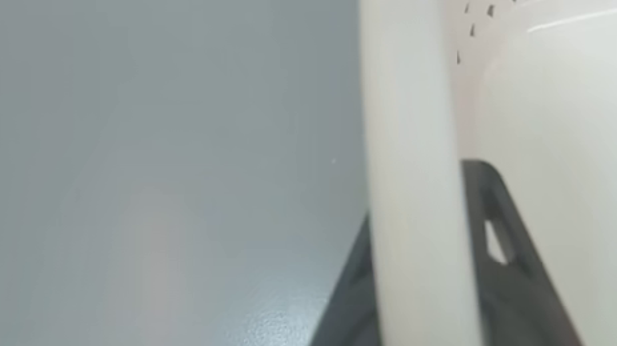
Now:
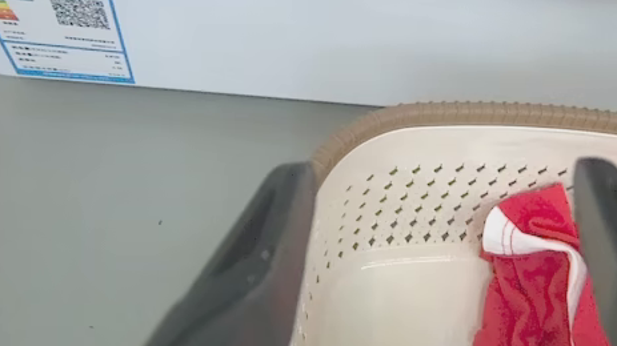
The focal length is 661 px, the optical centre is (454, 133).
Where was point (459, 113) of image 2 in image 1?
out of view
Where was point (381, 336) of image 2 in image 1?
[576, 140]
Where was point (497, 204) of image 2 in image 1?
out of view
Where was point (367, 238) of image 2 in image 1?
out of view
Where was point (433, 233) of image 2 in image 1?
out of view
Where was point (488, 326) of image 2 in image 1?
out of view
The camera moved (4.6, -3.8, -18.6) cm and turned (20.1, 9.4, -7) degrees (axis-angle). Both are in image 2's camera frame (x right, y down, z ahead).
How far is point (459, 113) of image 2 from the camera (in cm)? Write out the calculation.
Same point in image 1: out of view, so can't triangulate
Estimated depth ≈ 34.0 cm
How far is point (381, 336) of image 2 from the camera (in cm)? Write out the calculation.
Same point in image 1: (576, 140)
Lens distortion: small
Without the rotation = (576, 140) rotated by (-20.1, -9.4, 7) degrees = (453, 390)
Shift in x = 453 - 381 = 72 px
Pixels from centre = 453 - 454 = -1 px
Depth = (focal length · move right - pixels from centre · move ahead) / shift = (661 · 4.6 - (-1) · (-18.6)) / 72 = (3040.6 - 18.6) / 72 = 3022 / 72 = 42.0 cm
